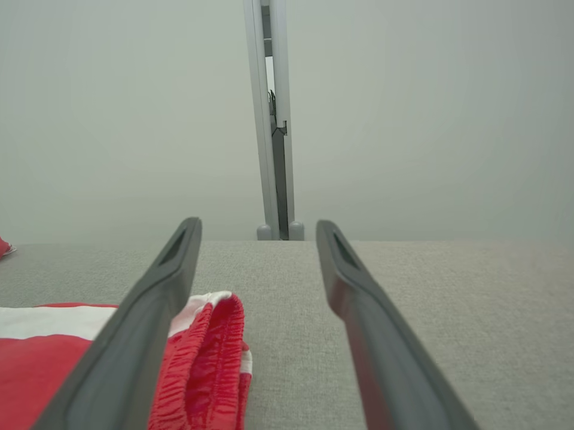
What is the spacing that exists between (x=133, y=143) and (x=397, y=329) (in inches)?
30.98

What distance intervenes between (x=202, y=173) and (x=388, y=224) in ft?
1.61

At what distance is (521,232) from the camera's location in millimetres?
743

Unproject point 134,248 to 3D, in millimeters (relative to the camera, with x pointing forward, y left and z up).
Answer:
(449, 244, -53)

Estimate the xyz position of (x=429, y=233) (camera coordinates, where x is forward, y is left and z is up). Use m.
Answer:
(0.766, -0.356, -0.047)

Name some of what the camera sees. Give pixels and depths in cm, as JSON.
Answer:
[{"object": "garment", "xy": [0, 370], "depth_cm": 19.7}]

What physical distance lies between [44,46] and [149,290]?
0.87 m

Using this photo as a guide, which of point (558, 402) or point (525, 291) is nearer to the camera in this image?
point (558, 402)

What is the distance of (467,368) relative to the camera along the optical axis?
8.89 inches

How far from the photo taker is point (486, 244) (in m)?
0.41

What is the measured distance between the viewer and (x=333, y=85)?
64.1 centimetres

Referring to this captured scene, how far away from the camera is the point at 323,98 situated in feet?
2.15

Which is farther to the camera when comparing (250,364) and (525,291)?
(525,291)

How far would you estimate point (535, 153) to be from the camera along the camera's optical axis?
0.67 meters

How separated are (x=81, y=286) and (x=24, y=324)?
0.09m

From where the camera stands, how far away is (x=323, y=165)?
2.351ft

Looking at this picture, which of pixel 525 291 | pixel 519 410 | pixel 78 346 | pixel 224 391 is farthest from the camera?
pixel 525 291

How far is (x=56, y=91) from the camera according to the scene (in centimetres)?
66.1
